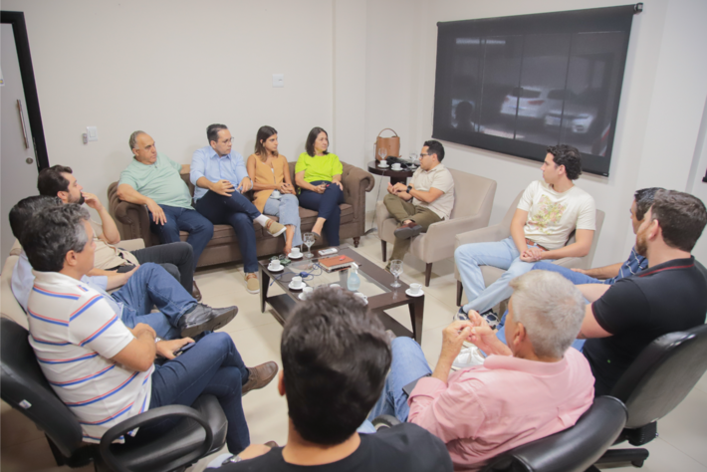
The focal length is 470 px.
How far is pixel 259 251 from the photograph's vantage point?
4.14 metres

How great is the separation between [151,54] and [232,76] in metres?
0.72

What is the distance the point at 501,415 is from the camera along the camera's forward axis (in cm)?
129

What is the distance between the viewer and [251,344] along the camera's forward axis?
3014 mm

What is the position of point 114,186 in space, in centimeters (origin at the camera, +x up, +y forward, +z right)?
(41, 392, -201)

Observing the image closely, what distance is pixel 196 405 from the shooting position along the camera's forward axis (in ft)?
5.95

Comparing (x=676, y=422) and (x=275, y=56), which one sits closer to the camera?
(x=676, y=422)

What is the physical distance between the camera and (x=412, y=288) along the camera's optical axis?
2889 mm

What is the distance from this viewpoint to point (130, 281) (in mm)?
2471

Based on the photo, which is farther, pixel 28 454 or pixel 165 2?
pixel 165 2

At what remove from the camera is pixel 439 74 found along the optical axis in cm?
507

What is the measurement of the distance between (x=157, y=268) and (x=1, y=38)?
259 centimetres

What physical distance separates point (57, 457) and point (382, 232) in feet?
9.39

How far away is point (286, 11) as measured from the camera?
15.1ft

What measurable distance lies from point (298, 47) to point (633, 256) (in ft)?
12.1

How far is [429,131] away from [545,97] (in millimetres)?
1597

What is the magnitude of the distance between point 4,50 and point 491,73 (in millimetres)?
4102

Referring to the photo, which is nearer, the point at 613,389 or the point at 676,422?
the point at 613,389

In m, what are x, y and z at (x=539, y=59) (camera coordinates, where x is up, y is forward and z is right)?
(1.51, 4.00, 1.59)

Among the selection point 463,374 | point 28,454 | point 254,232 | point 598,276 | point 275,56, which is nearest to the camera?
point 463,374

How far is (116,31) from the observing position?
13.0 ft

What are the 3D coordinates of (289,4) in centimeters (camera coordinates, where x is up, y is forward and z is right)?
(227, 459, -63)

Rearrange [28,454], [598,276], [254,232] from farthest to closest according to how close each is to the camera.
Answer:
1. [254,232]
2. [598,276]
3. [28,454]
